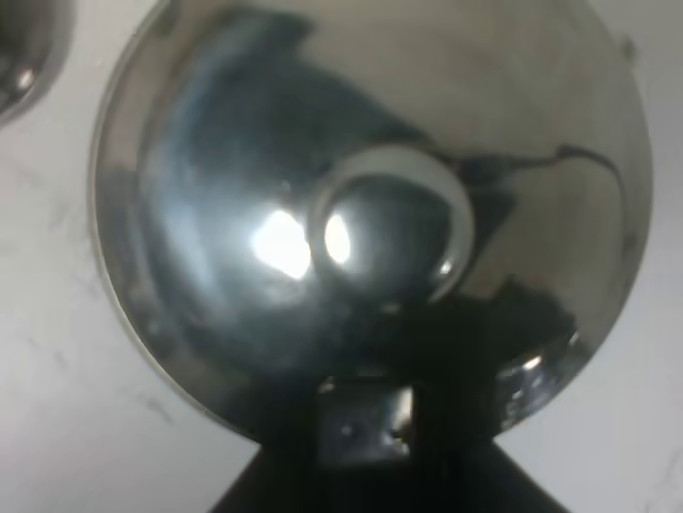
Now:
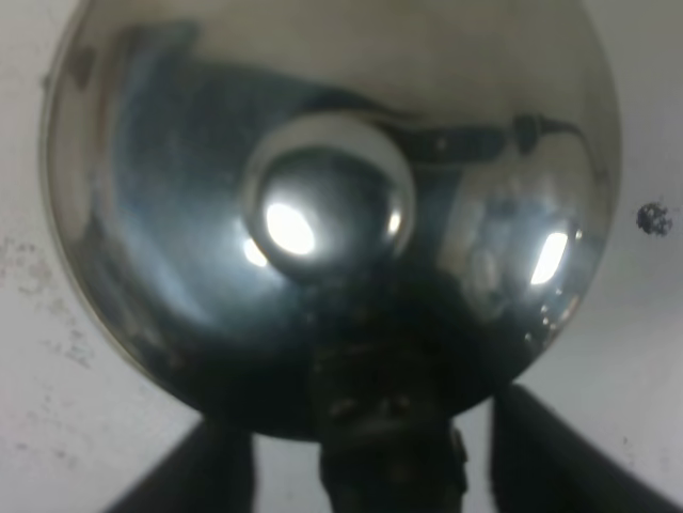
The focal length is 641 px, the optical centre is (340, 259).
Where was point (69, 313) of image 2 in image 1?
[95, 261]
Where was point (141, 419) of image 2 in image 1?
[119, 343]
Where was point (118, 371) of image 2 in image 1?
[115, 307]
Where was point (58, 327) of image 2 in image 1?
[83, 268]
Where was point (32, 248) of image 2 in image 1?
[84, 212]
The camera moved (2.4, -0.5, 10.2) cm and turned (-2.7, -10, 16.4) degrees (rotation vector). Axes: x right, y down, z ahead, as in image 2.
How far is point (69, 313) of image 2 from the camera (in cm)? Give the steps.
In image 1: (95, 261)
Lens distortion: small
Corrected for the turn = (95, 261) rotated by (2.7, 10, -16.4) degrees = (221, 282)
Shift in x = 221 - 69 = 152 px
Pixels from centre = 221 - 340 = -119 px
Depth = (focal length * move right - pixels from centre * move ahead) / shift = (641 * 2.4 - (-119) * 10.2) / 152 = (1538.4 - (-1213.8)) / 152 = 2752.2 / 152 = 18.1 cm
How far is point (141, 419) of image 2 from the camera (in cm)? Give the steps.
In image 1: (119, 343)
Lens distortion: small
Corrected for the turn = (119, 343) rotated by (2.7, 10, -16.4) degrees = (264, 351)
Shift in x = 264 - 141 = 123 px
Pixels from centre = 264 - 340 = -76 px
Depth = (focal length * move right - pixels from centre * move ahead) / shift = (641 * 2.4 - (-76) * 10.2) / 123 = (1538.4 - (-775.2)) / 123 = 2313.6 / 123 = 18.8 cm
